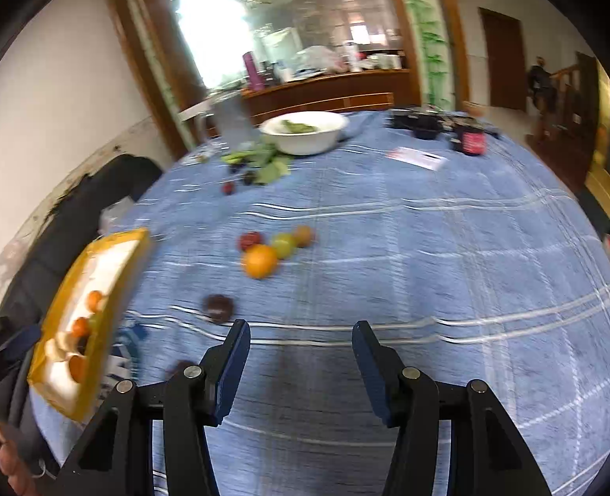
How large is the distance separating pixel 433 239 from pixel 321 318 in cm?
13.0

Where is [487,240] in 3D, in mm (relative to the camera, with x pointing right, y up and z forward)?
(182, 11, 189)

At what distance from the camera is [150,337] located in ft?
0.662

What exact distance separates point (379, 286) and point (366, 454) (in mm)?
128

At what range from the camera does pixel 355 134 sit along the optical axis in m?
0.437

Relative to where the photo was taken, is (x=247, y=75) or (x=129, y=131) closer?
(x=247, y=75)

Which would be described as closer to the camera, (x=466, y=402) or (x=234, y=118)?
(x=466, y=402)

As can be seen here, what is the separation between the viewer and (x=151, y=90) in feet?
3.445

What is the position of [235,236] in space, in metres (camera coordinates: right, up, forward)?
(-0.080, 0.014, 0.269)

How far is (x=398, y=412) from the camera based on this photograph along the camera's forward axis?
5.7 centimetres

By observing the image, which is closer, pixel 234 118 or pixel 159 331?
pixel 159 331

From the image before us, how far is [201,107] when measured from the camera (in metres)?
1.022

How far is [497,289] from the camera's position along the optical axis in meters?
0.152

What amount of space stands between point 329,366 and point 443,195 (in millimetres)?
232

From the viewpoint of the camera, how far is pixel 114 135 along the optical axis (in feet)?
3.532

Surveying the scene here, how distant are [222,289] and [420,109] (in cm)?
43.7

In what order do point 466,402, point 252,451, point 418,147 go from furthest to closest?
1. point 418,147
2. point 252,451
3. point 466,402

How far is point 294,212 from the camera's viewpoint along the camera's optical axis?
288mm

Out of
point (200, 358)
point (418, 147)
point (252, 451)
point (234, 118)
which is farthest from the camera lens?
point (234, 118)

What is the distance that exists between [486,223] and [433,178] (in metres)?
0.103

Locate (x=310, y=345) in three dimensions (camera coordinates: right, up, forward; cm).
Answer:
(0.4, -7.1, 16.6)

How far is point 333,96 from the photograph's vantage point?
913 mm

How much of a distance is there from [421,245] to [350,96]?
968mm
